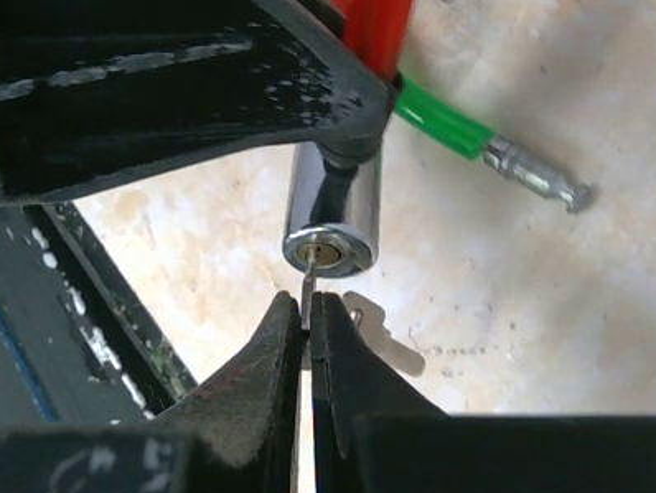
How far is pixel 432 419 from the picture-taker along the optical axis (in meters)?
0.035

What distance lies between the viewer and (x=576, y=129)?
0.616 feet

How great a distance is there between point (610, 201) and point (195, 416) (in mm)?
145

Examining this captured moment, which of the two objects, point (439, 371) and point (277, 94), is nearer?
point (277, 94)

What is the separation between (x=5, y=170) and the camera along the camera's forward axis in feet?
0.367

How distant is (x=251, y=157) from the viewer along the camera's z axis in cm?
26.1

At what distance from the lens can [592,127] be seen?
0.185 meters

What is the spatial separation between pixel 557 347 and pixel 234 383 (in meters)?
0.130

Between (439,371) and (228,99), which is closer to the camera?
(228,99)

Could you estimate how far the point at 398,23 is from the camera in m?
0.129

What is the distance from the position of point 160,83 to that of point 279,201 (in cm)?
13.5

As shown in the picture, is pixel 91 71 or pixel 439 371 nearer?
pixel 91 71

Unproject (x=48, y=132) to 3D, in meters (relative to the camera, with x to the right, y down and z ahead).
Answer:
(-0.052, -0.021, 0.118)

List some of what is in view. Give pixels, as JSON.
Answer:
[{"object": "key", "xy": [304, 286]}]

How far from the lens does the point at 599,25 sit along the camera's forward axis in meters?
0.182

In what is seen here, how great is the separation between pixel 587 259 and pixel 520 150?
37 mm

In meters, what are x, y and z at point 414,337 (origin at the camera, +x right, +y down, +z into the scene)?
(0.029, 0.031, 0.221)

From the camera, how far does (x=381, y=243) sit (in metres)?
0.227
